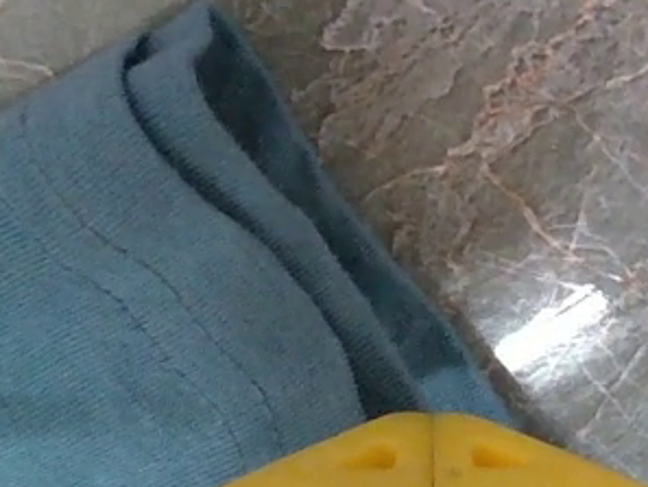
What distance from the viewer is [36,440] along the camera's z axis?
0.119 m

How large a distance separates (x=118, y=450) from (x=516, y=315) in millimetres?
55

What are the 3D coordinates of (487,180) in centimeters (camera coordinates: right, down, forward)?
(2.1, -0.8, 10.8)

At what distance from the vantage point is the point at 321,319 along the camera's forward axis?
109mm

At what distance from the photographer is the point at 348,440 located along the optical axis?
0.086 meters

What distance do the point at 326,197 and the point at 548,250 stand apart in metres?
0.030

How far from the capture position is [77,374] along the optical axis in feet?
0.376

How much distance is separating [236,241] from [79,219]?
0.019 meters

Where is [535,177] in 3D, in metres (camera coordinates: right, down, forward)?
(0.027, -0.008, 0.107)

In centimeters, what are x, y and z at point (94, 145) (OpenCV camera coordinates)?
(-2.7, -1.2, 10.3)

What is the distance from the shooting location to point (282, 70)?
10.5 centimetres

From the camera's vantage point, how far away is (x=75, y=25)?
4.13 inches

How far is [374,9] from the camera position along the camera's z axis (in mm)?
100

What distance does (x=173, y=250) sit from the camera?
107 millimetres

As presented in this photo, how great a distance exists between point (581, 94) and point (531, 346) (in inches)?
1.44

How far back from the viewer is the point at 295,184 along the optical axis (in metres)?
0.108

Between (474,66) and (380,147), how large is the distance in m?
0.016

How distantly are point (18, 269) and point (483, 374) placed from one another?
2.45 inches
